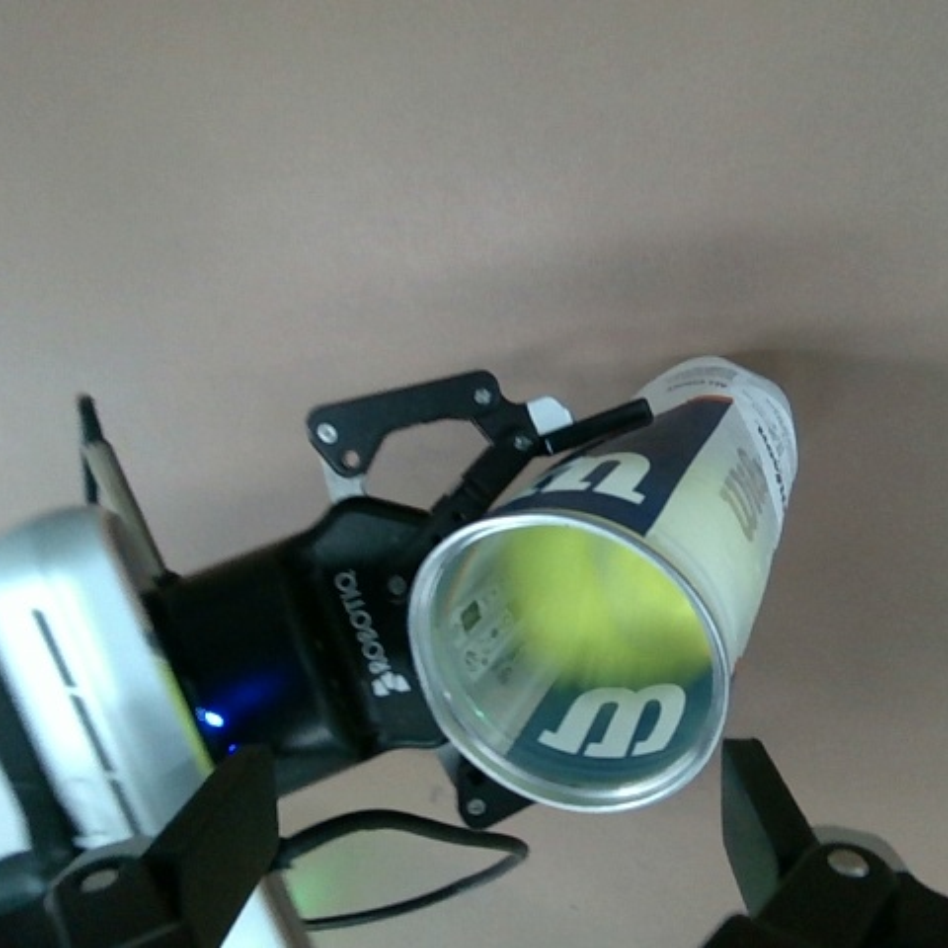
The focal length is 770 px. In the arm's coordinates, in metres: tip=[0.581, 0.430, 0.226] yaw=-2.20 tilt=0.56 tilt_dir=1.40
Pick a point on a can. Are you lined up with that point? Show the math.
Can: at (696, 514)
Where the gripper would land: (651, 583)
Offset right in the picture: about 0.017 m
Offset up in the picture: about 0.034 m
Picture right, in the arm's axes = (cos(yaw), sin(yaw)) = (cos(-2.20), sin(-2.20)) = (-0.589, -0.808)
Picture up, in the arm's axes = (-sin(yaw), cos(yaw)) = (0.808, -0.589)
Move = offset right * picture right + offset up * picture up = 0.017 * (-0.589, -0.808) + 0.034 * (0.808, -0.589) = (0.017, -0.034) m
New position = tip + move = (0.581, 0.430) + (0.017, -0.034) = (0.598, 0.396) m
Distance to move = sqrt(0.017^2 + (-0.034)^2) = 0.038 m
Lined up (within 0.02 m)? 0.038 >= 0.02, so no
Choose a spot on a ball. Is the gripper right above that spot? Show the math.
Ball: at (585, 595)
Where the gripper would land: (651, 583)
Offset right in the picture: about -0.021 m
Offset up in the picture: about -0.008 m
Picture right, in the arm's axes = (cos(yaw), sin(yaw)) = (cos(-2.20), sin(-2.20)) = (-0.589, -0.808)
Picture up, in the arm's axes = (-sin(yaw), cos(yaw)) = (0.808, -0.589)
Move = offset right * picture right + offset up * picture up = -0.021 * (-0.589, -0.808) + (-0.008) * (0.808, -0.589) = (0.006, 0.022) m
New position = tip + move = (0.581, 0.430) + (0.006, 0.022) = (0.587, 0.452) m
Distance to move = sqrt(0.006^2 + 0.022^2) = 0.023 m
Lined up (within 0.02 m)? 0.023 >= 0.02, so no
